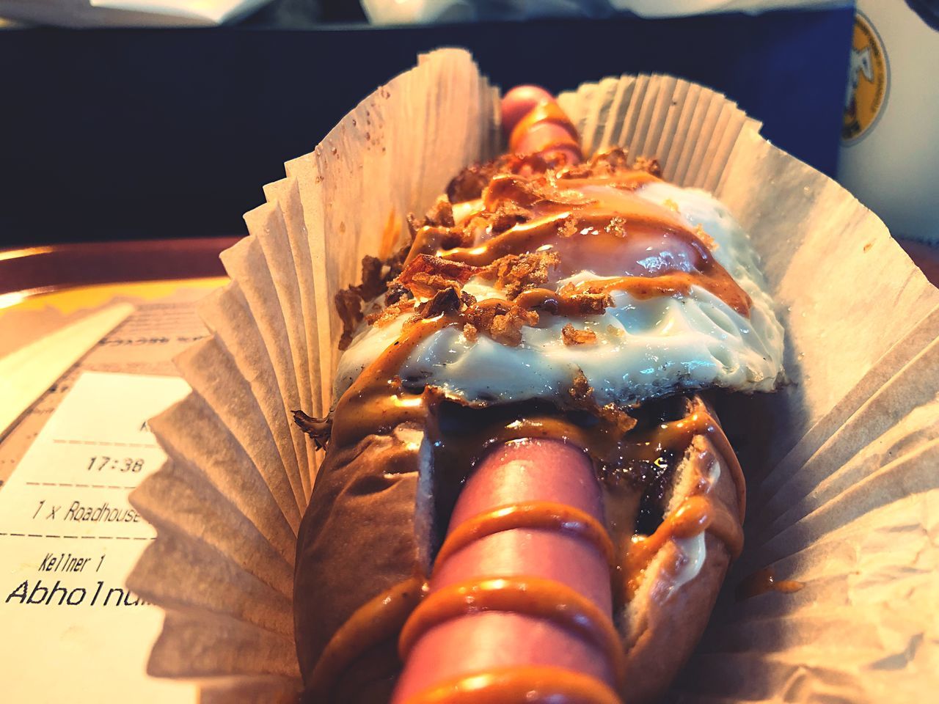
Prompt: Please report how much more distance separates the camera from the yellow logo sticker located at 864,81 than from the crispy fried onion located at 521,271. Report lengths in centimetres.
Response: 9.4 cm

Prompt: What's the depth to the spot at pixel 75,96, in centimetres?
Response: 32.2 cm

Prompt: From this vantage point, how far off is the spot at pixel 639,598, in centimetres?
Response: 15.7 cm

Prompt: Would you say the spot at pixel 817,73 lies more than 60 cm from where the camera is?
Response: nope

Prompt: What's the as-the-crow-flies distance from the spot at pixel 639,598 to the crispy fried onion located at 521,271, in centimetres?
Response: 6.9 cm

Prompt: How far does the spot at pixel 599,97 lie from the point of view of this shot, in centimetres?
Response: 32.9 cm

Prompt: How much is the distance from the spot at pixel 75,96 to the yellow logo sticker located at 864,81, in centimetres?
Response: 26.5 cm

